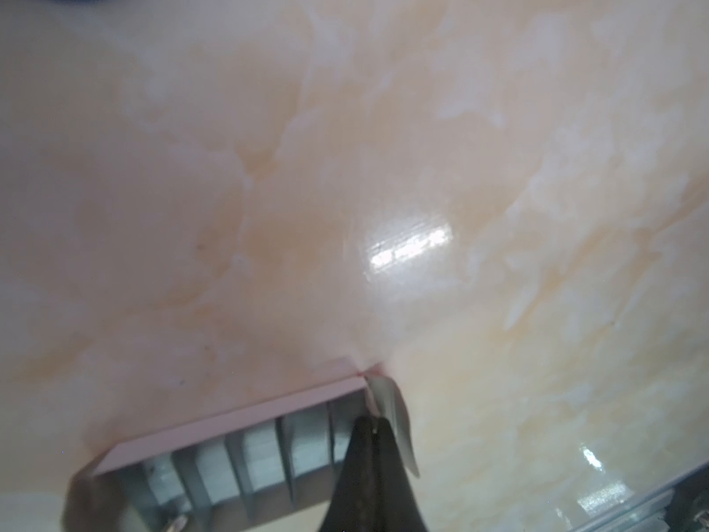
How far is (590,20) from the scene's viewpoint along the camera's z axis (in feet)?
0.206

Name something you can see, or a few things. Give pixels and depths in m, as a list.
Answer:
- staples (255,451): 0.090 m
- shallow pink-edged tray (231,417): 0.085 m

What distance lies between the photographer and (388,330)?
8.6 cm

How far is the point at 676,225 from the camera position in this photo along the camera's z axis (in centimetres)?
9.4

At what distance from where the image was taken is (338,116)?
0.061 meters

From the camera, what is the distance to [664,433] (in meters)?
0.159

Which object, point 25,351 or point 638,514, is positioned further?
point 638,514

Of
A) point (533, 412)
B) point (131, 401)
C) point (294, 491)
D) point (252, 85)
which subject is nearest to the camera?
point (252, 85)

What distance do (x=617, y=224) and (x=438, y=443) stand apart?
9.5cm

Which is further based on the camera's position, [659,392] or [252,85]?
[659,392]

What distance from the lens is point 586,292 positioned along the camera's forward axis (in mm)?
98

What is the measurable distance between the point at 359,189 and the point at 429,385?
6.7 centimetres

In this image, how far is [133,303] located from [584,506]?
0.252 m

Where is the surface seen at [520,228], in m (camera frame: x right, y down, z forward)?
(0.047, -0.010, 0.081)

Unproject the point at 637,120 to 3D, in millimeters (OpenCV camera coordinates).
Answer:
(76, -37, 75)

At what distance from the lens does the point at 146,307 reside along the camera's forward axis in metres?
0.069

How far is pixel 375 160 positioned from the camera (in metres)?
0.066
